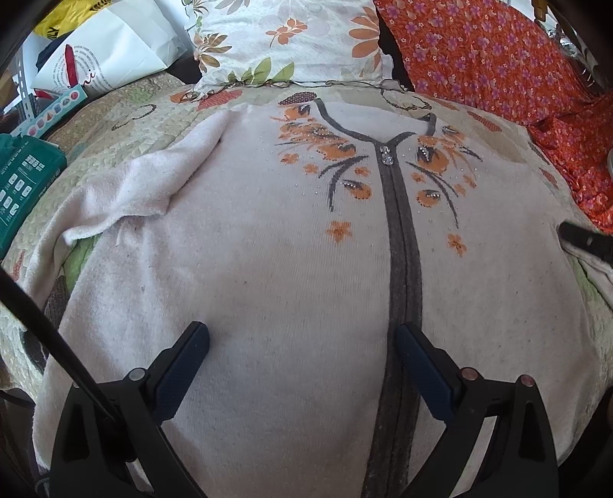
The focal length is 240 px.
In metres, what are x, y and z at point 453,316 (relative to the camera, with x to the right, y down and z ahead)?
(0.087, 0.035, 0.112)

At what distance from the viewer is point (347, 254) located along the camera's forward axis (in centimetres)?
14.0

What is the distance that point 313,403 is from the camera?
0.307 ft

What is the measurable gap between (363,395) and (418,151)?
231 mm

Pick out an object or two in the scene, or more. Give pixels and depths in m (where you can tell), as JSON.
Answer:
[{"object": "quilted bed cover", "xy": [115, 126]}, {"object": "floral pillow", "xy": [287, 38]}, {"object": "white bag", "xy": [104, 58]}, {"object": "green box", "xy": [19, 184]}, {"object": "pale pink sweater", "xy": [268, 268], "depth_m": 0.134}]

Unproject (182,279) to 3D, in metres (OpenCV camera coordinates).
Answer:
(-0.072, 0.014, 0.128)

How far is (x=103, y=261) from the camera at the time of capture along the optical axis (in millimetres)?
128

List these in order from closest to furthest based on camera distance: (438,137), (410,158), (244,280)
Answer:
(244,280) → (410,158) → (438,137)

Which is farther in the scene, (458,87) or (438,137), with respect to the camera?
(458,87)

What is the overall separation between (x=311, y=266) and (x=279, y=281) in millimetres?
20

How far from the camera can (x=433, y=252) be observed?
0.140m

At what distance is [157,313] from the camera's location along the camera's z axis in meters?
0.115

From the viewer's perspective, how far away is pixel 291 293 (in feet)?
0.411

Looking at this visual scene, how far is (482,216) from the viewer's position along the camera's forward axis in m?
0.161

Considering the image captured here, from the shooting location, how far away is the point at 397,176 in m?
0.187

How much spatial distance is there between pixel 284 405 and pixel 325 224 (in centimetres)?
11.2

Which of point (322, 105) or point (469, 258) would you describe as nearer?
point (469, 258)

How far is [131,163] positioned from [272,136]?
0.158 meters
